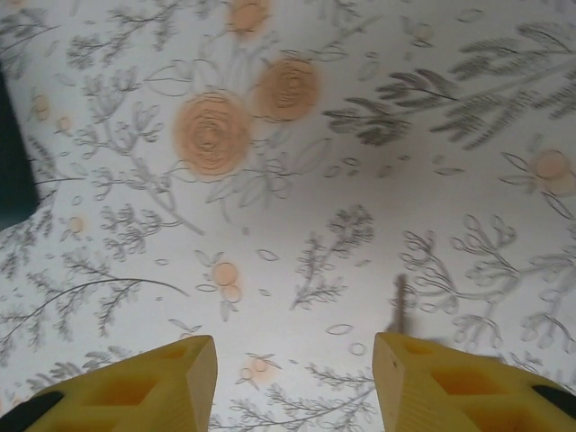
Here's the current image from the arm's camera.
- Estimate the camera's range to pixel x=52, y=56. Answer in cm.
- 18.7 cm, roughly.
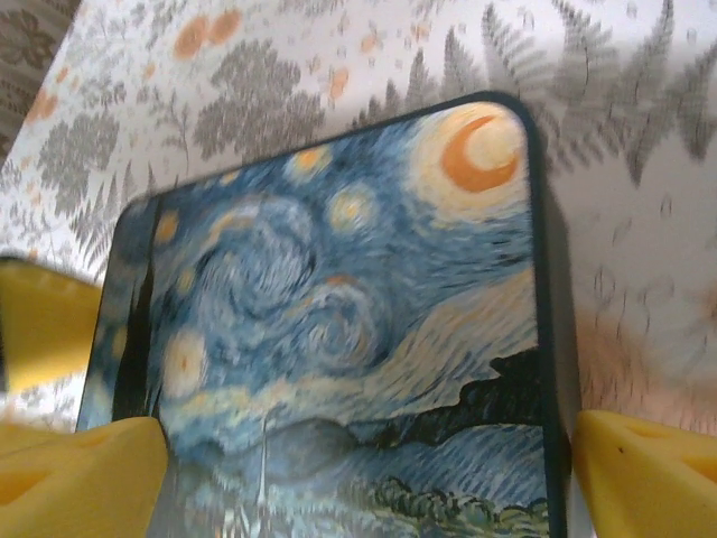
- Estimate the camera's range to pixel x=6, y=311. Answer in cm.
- 18.0 cm, roughly.
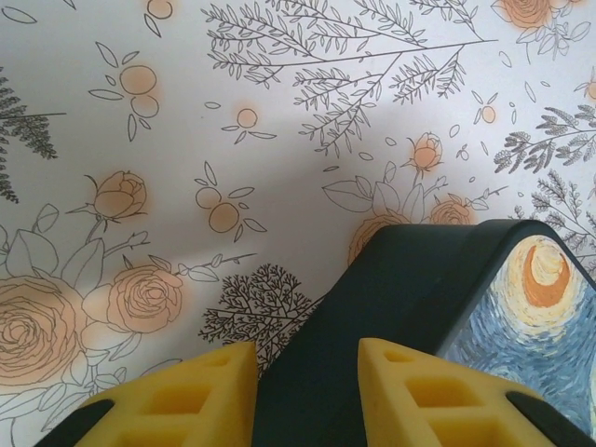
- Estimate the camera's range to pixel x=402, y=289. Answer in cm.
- 12.3 cm, roughly.
